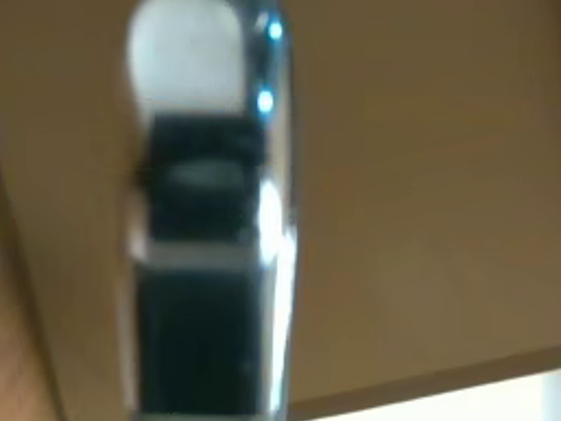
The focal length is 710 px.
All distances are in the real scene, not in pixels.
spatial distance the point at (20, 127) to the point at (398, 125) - 19.2 inches
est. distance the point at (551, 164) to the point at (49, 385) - 28.0 inches
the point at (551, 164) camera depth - 36.9 inches
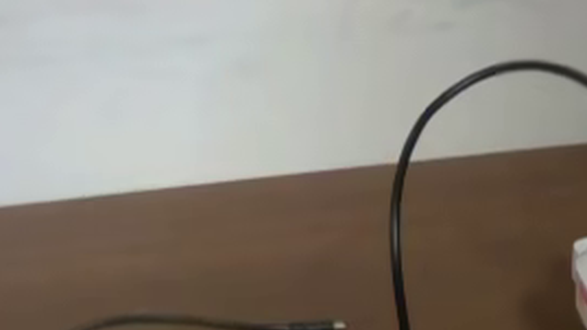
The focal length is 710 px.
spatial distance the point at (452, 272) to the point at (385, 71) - 8.2 inches
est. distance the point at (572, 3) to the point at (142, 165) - 15.2 inches
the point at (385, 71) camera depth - 23.5 inches
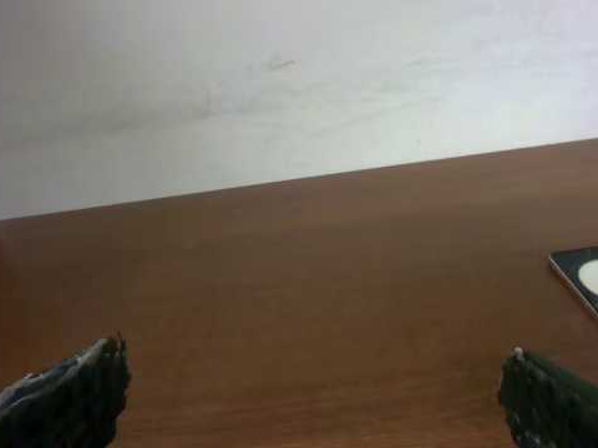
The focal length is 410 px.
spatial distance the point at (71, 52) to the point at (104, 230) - 9.5 inches
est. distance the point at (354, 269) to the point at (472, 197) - 7.7 inches
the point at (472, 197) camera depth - 19.3 inches
